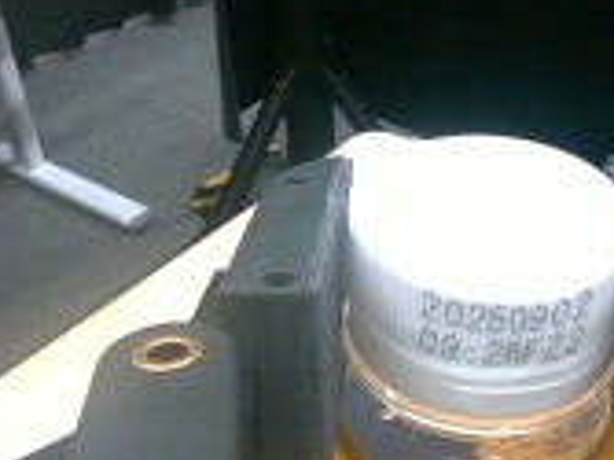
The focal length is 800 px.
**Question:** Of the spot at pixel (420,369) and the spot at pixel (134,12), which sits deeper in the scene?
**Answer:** spot at pixel (134,12)

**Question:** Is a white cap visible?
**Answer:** Yes.

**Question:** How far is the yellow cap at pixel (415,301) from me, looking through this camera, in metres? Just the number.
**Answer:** Yellow cap not found.

